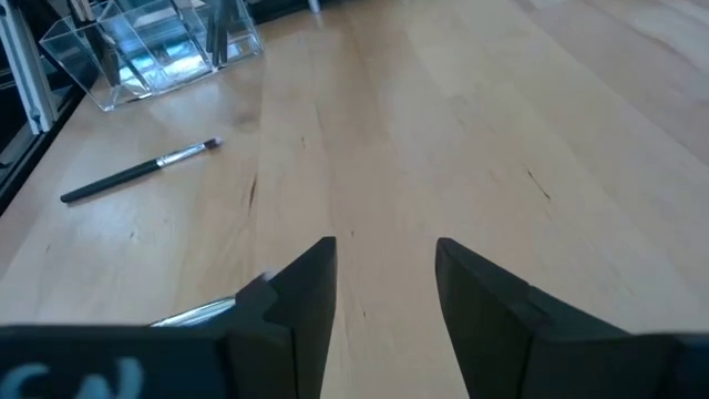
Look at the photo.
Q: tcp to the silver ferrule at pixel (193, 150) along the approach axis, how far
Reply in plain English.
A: 7.4 inches forward.
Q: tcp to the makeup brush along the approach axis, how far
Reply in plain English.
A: 7.1 inches forward.
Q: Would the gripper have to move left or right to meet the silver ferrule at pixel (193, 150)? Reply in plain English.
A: Left, that's it.
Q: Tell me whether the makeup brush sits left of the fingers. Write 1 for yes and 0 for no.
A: 1
